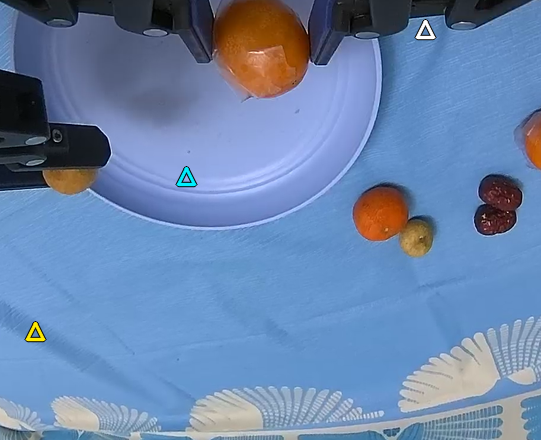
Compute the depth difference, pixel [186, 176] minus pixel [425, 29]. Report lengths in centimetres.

7.0

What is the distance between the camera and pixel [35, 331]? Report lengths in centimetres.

45.0

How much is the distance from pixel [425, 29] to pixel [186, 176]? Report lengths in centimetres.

16.7

